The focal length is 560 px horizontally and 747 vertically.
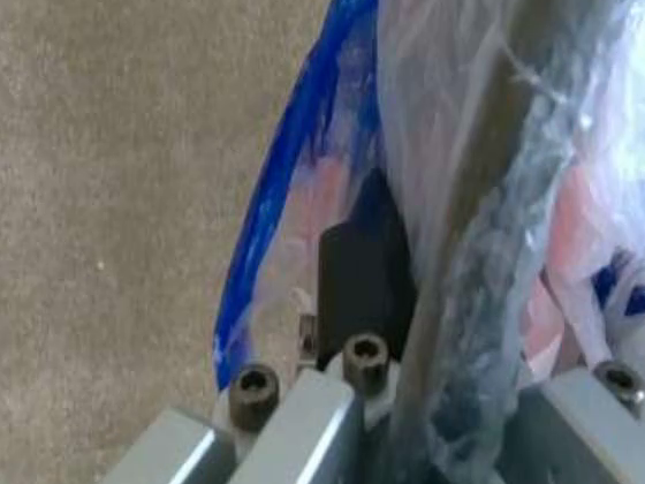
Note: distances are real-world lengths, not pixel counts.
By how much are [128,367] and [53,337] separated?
0.056m

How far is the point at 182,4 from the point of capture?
451mm

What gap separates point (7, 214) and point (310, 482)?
0.407 m

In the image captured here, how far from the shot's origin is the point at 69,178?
1.401ft

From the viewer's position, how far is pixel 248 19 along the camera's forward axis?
1.530 feet

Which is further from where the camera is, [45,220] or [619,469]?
[45,220]

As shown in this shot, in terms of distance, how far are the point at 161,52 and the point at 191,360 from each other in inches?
7.28

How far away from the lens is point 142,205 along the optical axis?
0.442m

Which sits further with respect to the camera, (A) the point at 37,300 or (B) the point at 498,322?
(A) the point at 37,300

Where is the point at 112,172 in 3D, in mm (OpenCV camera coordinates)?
(-161, -41, 436)

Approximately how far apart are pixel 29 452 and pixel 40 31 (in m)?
0.233

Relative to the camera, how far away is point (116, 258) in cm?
43.7

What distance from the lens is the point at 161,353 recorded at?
0.447 metres

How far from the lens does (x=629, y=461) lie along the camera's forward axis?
78 mm

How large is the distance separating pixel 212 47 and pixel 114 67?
7.7 centimetres

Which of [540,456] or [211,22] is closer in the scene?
[540,456]

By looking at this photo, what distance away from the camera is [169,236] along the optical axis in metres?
0.449

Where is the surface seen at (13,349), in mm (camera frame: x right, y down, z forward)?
(-225, 58, 417)

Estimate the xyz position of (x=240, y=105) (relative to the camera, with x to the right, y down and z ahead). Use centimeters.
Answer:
(-6.8, -8.5, 46.5)

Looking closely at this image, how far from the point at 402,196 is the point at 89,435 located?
0.372m

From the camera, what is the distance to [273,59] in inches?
18.59
